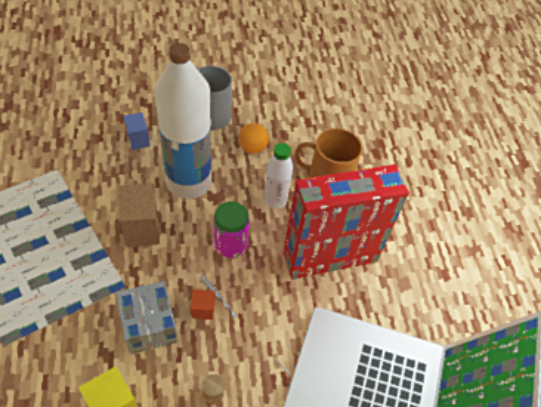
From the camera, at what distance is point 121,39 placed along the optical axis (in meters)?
1.351

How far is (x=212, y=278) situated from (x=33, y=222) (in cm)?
34.1

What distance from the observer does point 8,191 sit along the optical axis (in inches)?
42.25

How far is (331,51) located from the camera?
4.558 feet

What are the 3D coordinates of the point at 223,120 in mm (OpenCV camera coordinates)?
(-95, -169, 1197)

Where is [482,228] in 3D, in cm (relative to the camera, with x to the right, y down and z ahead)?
(42.3, 5.1, 110.8)

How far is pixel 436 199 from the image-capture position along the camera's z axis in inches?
45.02

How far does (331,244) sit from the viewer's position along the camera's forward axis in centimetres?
94.0

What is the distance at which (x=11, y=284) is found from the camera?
3.150ft

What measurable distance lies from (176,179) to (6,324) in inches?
14.79

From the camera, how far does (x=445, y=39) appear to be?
145.4 centimetres

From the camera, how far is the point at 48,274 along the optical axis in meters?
0.977
